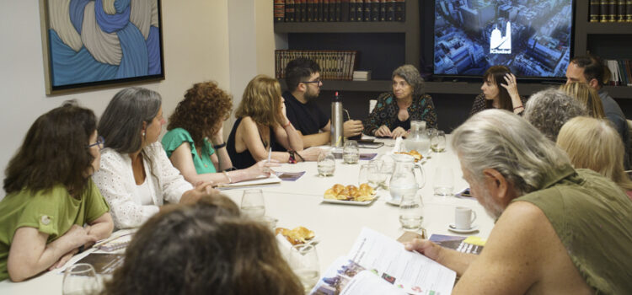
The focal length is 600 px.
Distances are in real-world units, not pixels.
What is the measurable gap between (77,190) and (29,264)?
0.33 meters

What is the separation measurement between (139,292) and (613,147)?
1817mm

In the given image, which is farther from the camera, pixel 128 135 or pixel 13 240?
pixel 128 135

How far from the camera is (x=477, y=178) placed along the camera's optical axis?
4.94 ft

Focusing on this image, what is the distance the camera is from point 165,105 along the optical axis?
4.86 metres

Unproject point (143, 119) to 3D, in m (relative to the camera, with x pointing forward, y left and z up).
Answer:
(2.49, 0.71, 0.12)

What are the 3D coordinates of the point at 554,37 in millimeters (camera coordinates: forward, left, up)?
(5234, -2076, 959)

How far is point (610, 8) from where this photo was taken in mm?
4934

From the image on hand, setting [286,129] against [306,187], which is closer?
[306,187]

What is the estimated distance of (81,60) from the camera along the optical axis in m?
3.91

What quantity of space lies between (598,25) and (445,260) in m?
4.00

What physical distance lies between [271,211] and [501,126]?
1206mm

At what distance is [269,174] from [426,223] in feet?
3.40

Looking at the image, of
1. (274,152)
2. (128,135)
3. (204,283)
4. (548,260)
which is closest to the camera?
(204,283)

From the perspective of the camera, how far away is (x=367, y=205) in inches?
98.7

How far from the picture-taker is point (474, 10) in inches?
214

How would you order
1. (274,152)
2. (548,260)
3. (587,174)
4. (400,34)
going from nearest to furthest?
(548,260) < (587,174) < (274,152) < (400,34)

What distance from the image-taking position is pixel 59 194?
189cm

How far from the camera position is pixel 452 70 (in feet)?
18.5

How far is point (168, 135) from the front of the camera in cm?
310

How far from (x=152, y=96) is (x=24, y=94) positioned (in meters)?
1.40

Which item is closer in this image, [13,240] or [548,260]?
[548,260]

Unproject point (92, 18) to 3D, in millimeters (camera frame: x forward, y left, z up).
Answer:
(3977, 1483, 857)
